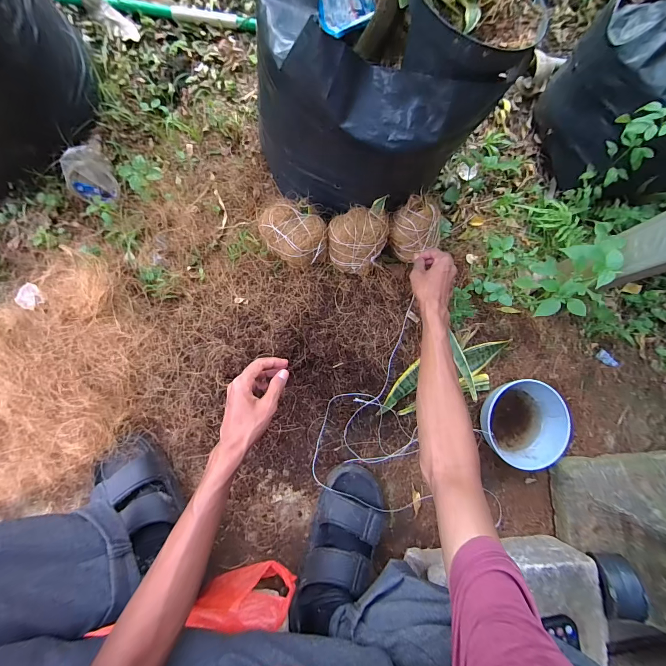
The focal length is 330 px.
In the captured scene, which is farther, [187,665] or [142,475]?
[142,475]

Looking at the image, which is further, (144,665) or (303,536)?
(303,536)

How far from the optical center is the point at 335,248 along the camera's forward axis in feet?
1.820

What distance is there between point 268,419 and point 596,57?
0.784m

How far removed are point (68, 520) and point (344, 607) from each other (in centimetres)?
37.0

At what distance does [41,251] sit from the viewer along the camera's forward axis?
0.579 meters

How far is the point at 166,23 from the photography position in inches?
25.96

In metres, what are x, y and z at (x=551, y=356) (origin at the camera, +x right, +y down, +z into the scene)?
(0.427, 0.046, 0.639)

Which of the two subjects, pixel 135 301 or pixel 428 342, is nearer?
pixel 428 342

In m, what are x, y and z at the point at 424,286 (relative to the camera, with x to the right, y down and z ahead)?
(0.142, -0.072, 0.505)

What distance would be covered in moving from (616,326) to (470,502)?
564 mm

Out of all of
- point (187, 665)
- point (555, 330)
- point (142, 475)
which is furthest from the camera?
point (555, 330)

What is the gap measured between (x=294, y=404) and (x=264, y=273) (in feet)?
0.811

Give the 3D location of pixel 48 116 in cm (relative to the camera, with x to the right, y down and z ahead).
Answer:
(-46.8, -35.5, 53.7)

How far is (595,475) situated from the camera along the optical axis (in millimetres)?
588

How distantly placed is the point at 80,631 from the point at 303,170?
64.6 centimetres

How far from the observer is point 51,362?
49.8cm

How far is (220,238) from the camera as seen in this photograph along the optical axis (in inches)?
23.61

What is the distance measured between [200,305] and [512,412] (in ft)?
1.974

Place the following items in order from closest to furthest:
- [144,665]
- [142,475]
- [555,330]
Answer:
[144,665] → [142,475] → [555,330]

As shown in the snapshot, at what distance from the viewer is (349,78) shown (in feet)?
1.196

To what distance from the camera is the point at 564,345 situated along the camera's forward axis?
0.644 metres

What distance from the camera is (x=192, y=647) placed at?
1.249ft
